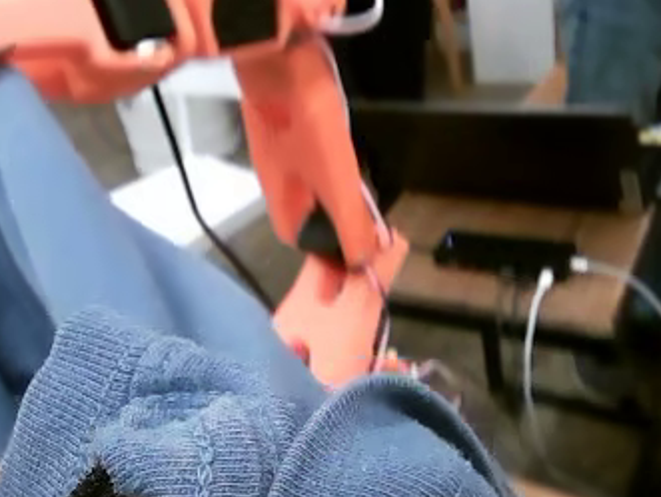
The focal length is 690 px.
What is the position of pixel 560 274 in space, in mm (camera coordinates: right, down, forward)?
(235, 27, 736)

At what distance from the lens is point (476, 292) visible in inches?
29.52

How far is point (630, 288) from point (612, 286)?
2.0 centimetres

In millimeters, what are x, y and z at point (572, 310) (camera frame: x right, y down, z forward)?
(235, 61, 701)

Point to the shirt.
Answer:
(230, 466)

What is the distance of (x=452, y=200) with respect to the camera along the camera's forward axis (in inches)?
35.75

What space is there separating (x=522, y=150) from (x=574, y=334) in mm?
222

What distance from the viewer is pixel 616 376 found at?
144.4 cm

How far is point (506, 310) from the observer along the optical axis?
71.9 cm

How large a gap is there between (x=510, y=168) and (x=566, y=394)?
76.4cm

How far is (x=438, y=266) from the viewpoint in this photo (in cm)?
80.0

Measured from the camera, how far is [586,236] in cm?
79.4

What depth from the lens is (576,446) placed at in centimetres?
133.0

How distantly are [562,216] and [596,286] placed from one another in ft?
0.441

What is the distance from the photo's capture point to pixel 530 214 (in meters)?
0.851
